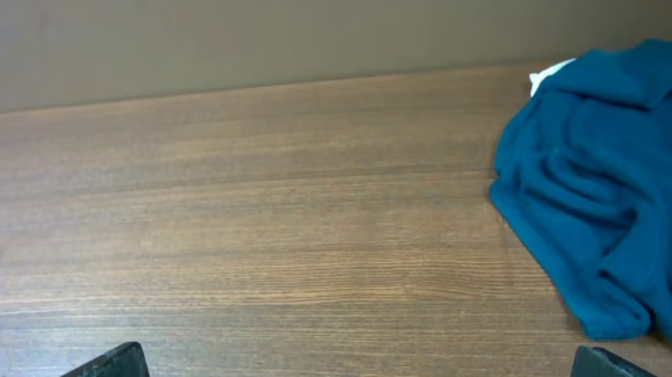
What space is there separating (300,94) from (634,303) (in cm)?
45.8

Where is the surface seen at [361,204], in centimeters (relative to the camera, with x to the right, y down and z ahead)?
(2.4, 1.4, 38.9)

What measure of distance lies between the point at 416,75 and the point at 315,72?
0.14 metres

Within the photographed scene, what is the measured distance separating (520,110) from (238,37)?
371 millimetres

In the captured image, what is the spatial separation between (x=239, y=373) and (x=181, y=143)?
334mm

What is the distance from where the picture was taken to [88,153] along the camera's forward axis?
21.73 inches

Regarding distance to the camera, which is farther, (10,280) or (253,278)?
(10,280)

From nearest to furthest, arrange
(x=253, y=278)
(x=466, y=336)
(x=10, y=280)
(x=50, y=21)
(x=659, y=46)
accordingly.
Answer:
(x=466, y=336) → (x=253, y=278) → (x=10, y=280) → (x=659, y=46) → (x=50, y=21)

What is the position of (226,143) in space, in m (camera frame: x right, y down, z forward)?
(-0.125, -0.052, 0.519)

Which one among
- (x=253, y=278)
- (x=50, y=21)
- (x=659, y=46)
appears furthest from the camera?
(x=50, y=21)

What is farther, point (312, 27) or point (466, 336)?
point (312, 27)

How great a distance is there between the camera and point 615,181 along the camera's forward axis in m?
0.32

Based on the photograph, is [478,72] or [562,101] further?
[478,72]

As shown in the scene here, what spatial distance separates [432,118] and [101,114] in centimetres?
46.5

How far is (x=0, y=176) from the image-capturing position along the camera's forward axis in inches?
21.37

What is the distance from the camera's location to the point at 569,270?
0.934ft

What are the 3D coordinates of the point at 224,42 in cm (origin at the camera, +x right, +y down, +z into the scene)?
(-14.6, -19.4, 60.4)

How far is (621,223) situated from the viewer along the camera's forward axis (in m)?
0.29

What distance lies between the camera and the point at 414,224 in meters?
0.36

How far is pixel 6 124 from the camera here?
673mm

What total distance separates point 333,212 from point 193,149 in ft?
0.71

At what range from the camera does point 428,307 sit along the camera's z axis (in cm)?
29.0

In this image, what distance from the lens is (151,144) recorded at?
54.6 centimetres
